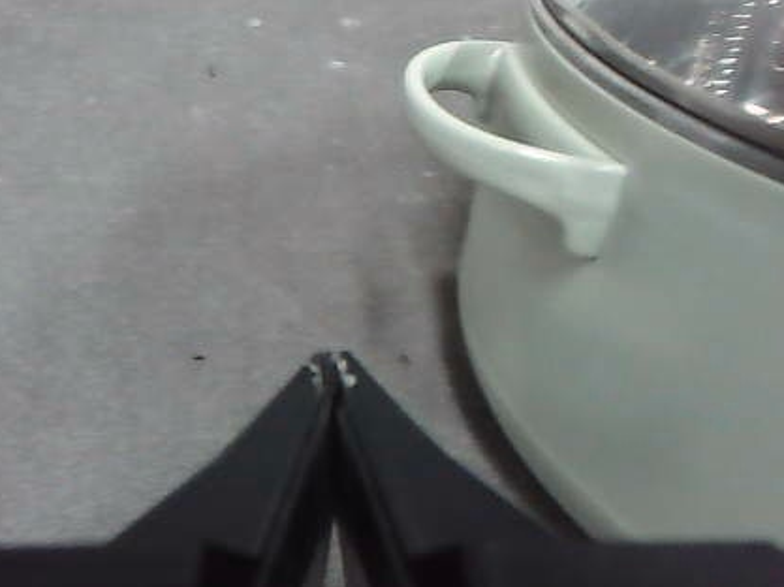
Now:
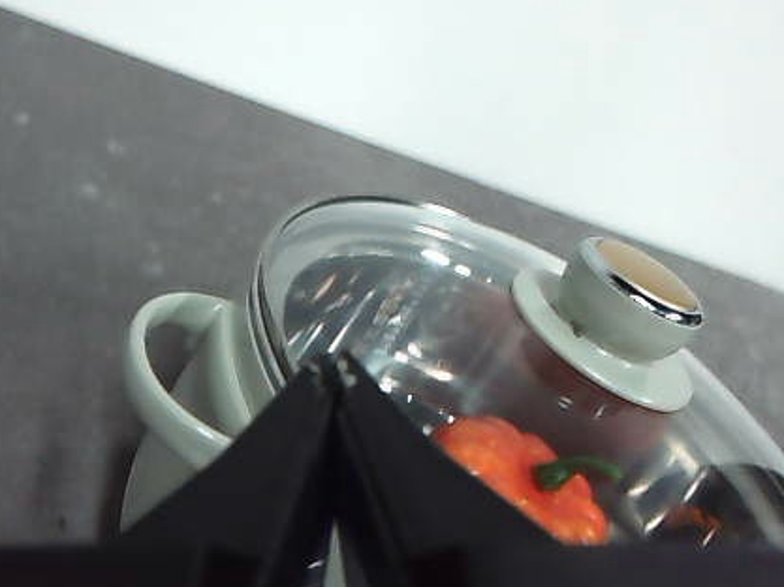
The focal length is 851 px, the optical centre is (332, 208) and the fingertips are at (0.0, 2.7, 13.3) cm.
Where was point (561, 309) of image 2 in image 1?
out of view
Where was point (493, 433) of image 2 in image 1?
out of view
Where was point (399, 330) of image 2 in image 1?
[734, 67]
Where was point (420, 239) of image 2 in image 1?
out of view
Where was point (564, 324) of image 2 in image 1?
out of view
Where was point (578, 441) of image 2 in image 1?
out of view
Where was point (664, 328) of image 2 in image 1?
out of view
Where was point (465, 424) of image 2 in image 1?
out of view
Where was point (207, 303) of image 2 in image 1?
[486, 49]
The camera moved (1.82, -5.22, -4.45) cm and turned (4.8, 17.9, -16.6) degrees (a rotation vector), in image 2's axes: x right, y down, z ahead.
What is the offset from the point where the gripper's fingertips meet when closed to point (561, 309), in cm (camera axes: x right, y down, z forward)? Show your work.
Match in image 1: out of view, so can't triangulate
Depth by eye ≈ 28.7 cm
Right of the camera = (x − centre x) × depth ÷ focal length = (561 − 332) × 28.7 ÷ 851 = 7.7 cm
Down from the camera = (y − centre y) × depth ÷ focal length = (309 − 208) × 28.7 ÷ 851 = 3.4 cm
Offset = (right, down, depth) − fingertips = (7.7, 3.4, 28.7) − (0.0, 2.7, 13.3) = (7.7, 0.7, 15.4) cm
Between the fingers? no
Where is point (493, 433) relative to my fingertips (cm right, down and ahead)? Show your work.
Match in image 1: out of view, so can't triangulate
Depth by eye ≈ 33.2 cm
Right of the camera = (x − centre x) × depth ÷ focal length = (493 − 332) × 33.2 ÷ 851 = 6.3 cm
Down from the camera = (y − centre y) × depth ÷ focal length = (433 − 208) × 33.2 ÷ 851 = 8.8 cm
Offset = (right, down, depth) − fingertips = (6.3, 8.8, 33.2) − (0.0, 2.7, 13.3) = (6.3, 6.1, 19.9) cm
Between the fingers? no
